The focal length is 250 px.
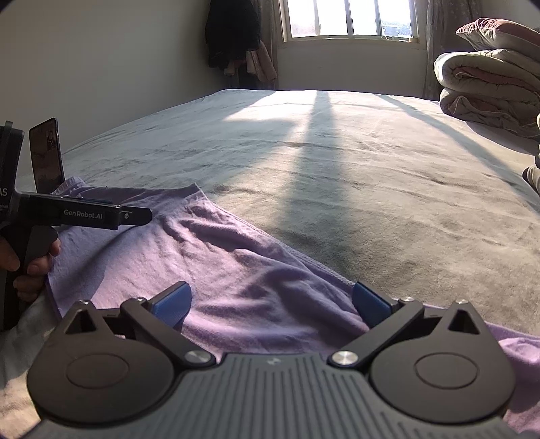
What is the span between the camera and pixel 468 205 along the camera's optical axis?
0.689ft

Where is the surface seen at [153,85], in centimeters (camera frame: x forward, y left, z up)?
(170.8, 99.1, 116.3)

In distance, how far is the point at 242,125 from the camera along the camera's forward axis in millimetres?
579

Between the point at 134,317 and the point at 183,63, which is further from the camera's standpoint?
the point at 183,63

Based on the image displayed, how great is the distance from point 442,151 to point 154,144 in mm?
619

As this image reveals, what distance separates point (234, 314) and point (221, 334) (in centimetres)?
1.5

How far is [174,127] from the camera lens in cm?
69.4

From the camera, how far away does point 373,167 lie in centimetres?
30.3

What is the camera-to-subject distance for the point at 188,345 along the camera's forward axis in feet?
0.203

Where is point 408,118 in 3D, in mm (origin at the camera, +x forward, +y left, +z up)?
(581, -381, 294)

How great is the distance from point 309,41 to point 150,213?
103.06 inches

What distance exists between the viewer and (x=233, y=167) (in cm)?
34.0

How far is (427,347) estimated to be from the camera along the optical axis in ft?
0.179

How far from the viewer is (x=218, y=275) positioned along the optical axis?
0.167 m

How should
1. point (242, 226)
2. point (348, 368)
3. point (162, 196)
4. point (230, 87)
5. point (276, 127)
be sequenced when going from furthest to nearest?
point (230, 87) > point (276, 127) > point (162, 196) > point (242, 226) > point (348, 368)

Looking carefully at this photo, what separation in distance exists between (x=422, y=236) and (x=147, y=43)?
230.4 centimetres

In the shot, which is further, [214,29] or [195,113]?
[214,29]

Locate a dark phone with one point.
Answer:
(46, 155)
